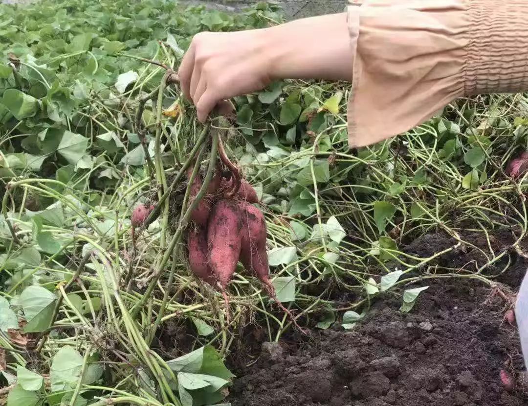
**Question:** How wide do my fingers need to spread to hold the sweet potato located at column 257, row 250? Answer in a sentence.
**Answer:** The width of the sweet potato located at column 257, row 250 is 3.3 centimetres.

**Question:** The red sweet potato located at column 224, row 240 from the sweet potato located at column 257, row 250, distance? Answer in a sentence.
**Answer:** Measured point to point, the red sweet potato located at column 224, row 240 and the sweet potato located at column 257, row 250 are 6.9 centimetres apart.

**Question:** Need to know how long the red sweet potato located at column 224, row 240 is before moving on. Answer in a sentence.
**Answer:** The maximum extent of the red sweet potato located at column 224, row 240 is roughly 10.6 centimetres.

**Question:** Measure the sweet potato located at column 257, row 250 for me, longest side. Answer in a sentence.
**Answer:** Based on the photo, the length of the sweet potato located at column 257, row 250 is estimated at 17.5 centimetres.

